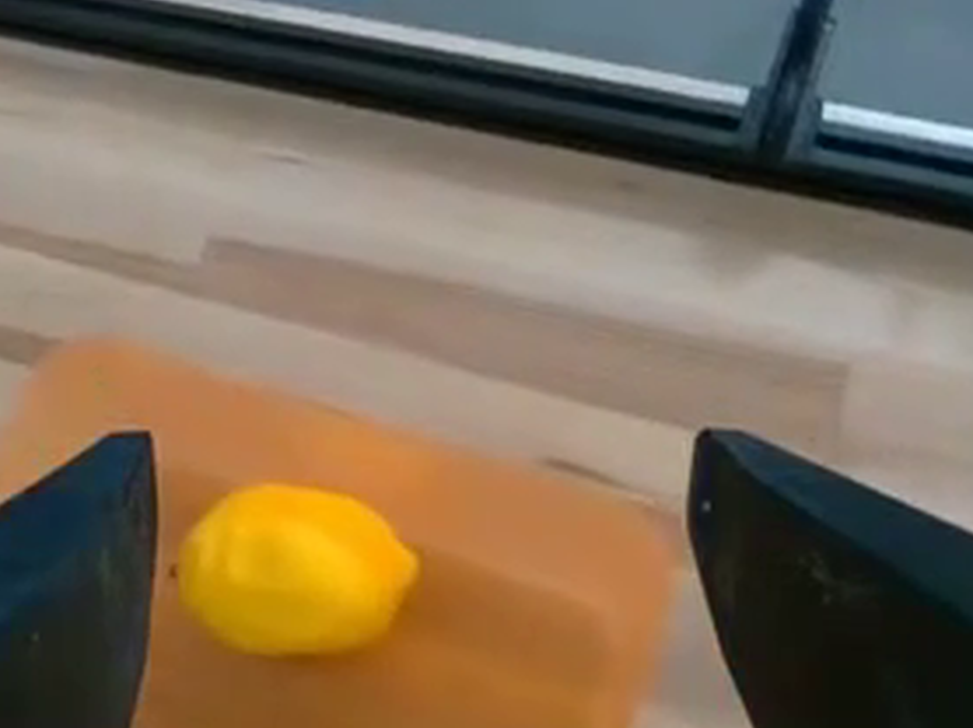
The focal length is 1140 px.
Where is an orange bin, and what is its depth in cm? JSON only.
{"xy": [453, 726], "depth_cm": 33.0}
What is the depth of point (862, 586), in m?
0.078
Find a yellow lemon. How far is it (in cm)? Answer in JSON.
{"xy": [299, 568], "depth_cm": 31.4}
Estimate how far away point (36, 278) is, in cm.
43.1
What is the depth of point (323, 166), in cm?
43.7
